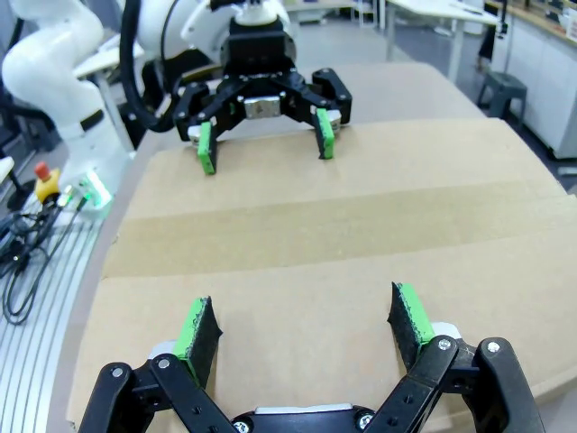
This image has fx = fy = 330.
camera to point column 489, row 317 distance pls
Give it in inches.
5.5 inches

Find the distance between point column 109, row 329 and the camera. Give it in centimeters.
15.3 centimeters

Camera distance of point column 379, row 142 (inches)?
10.1 inches

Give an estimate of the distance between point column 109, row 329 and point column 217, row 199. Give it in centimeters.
11.4 centimeters

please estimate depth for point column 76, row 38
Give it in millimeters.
427 millimeters

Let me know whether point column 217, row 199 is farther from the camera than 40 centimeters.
no

